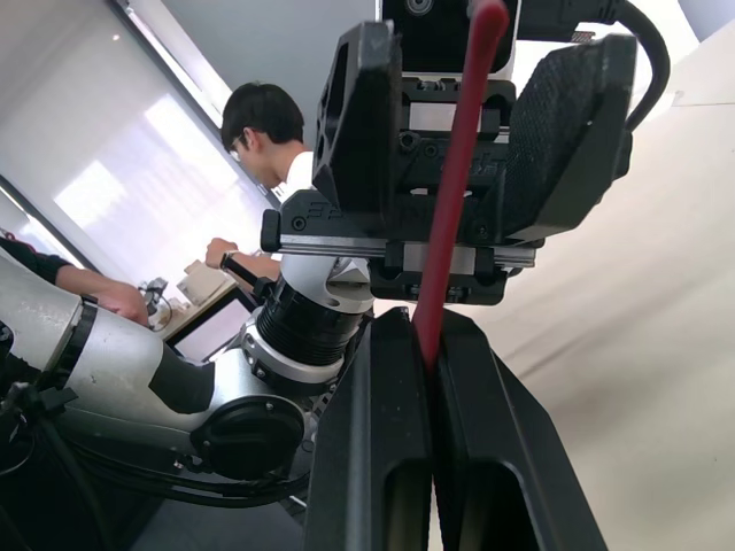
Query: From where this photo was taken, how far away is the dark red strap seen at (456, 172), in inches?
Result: About 2.7 inches from the camera.
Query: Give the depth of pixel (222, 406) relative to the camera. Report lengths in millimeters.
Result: 264 millimeters or so.
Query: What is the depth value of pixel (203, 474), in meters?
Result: It's about 0.273 meters away.
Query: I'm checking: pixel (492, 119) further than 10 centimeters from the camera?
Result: yes
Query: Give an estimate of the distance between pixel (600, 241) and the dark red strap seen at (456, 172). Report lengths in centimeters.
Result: Roughly 32.0 centimeters in a straight line.
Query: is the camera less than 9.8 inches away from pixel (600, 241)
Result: no
